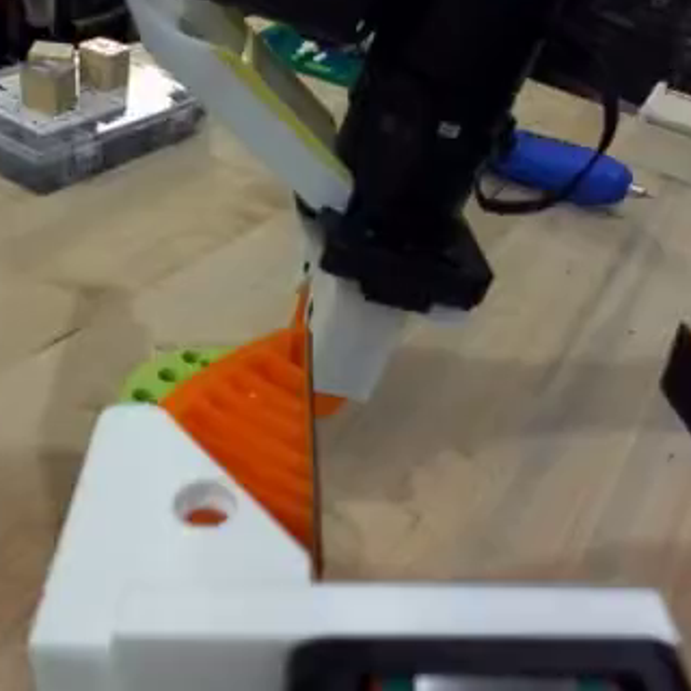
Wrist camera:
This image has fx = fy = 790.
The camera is 11.1 inches above the work surface.
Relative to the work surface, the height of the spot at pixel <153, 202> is 0.0 inches.
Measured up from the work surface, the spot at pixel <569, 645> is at 9.0 inches.
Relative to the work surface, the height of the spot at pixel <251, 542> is 8.6 inches.
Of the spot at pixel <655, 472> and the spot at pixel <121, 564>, the spot at pixel <121, 564> is higher.
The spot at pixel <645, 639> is 9.1 inches above the work surface.
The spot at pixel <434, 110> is 7.4 inches above the work surface.
